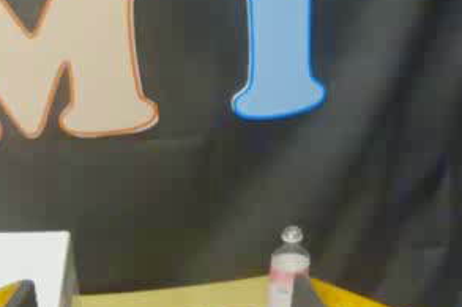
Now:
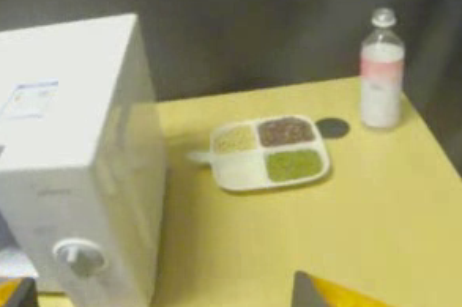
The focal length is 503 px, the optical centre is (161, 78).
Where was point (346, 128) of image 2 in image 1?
out of view
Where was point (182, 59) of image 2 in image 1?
[100, 259]
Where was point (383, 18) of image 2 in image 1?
[292, 234]
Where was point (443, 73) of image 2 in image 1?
[344, 271]
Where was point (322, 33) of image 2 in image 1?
[232, 240]
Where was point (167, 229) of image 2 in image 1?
out of view
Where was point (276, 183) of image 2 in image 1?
out of view
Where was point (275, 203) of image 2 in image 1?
out of view
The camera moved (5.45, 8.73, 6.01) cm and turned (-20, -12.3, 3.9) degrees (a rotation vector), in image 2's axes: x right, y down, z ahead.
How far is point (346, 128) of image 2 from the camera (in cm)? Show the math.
Same point in image 1: out of view, so can't triangulate
Depth by eye ≈ 68.8 cm
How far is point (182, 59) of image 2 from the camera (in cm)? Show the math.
Same point in image 1: (100, 259)
Lens distortion: too large to triangulate
Depth by eye ≈ 79.5 cm
